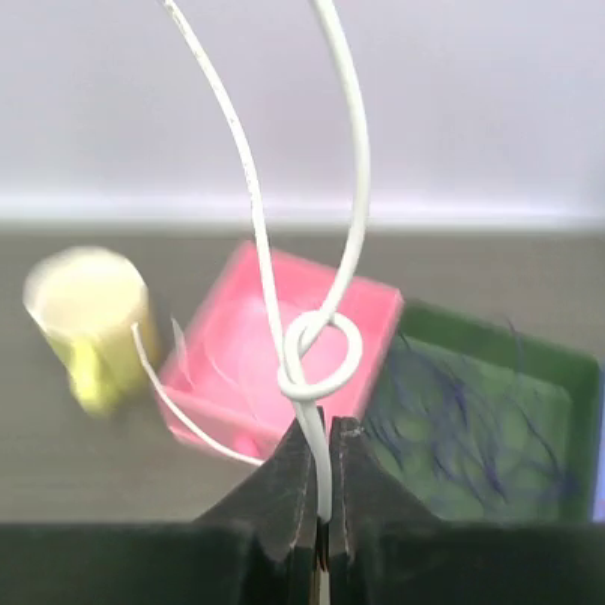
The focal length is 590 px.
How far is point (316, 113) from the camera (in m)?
0.57
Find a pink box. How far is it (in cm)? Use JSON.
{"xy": [222, 383], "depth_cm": 52.8}
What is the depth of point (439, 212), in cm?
68.1
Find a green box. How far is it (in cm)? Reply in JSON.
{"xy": [556, 386], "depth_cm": 54.9}
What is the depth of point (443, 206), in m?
0.68
